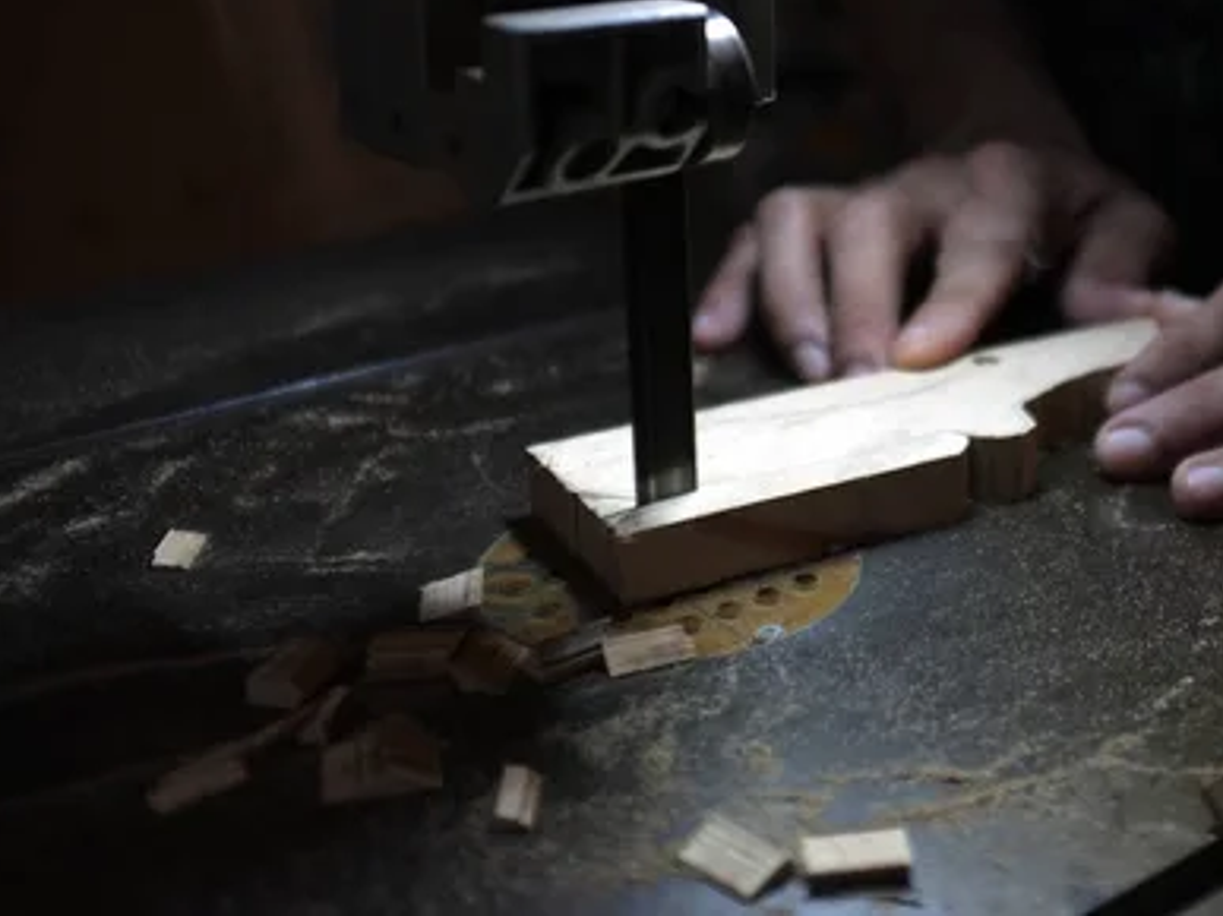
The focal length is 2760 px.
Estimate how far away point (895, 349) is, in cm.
90.0
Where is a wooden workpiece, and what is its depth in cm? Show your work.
Pixel: (832, 465)
Edges: (560, 541), (1148, 339)
Apparent size = sqrt((1148 - 560)^2 + (541 - 339)^2) = 622 px
Physical size ≈ 18.0 cm
Depth = focal length * physical size / apparent size = 2760 * 18.0 / 622 = 79.9 cm
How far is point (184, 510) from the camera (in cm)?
81.1
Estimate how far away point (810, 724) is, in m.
0.708
